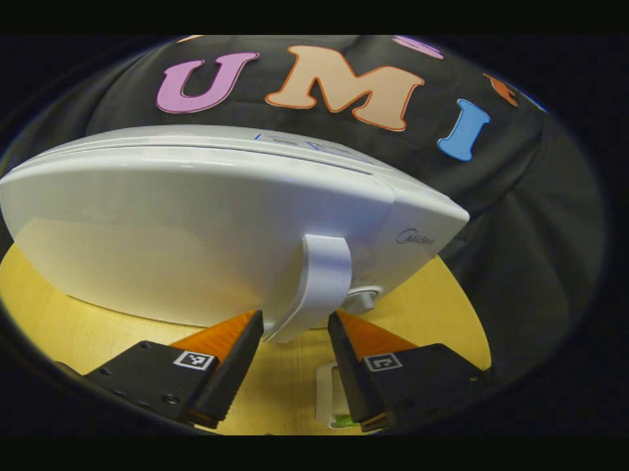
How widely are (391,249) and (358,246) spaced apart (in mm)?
30

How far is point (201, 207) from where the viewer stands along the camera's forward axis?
0.086m

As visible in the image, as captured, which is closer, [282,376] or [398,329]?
[282,376]

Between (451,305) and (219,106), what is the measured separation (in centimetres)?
77.2

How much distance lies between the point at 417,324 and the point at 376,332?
0.897ft

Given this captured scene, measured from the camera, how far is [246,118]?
1.390 ft

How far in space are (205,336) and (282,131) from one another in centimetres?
51.5

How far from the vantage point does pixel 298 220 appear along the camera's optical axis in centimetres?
10.4

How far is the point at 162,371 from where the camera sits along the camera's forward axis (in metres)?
0.045

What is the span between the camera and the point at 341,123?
0.462 metres

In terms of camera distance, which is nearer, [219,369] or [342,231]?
[219,369]

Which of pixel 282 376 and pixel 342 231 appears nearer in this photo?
pixel 342 231

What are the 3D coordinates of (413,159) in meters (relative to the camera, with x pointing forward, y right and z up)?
(0.521, 0.291, 0.248)

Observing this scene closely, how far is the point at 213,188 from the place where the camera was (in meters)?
0.082

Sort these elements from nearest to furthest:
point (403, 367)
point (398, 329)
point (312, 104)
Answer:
point (403, 367) < point (398, 329) < point (312, 104)

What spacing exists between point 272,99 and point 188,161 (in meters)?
0.474

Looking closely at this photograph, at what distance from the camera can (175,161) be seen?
0.071 meters

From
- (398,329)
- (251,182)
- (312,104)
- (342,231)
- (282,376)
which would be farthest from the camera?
(312,104)

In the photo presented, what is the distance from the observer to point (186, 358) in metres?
0.058

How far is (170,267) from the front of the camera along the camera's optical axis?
0.365 feet

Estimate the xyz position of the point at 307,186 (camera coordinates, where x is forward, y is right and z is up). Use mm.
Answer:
(92, -3, 25)

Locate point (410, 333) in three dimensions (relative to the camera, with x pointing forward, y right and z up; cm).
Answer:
(28.4, 16.3, -18.0)
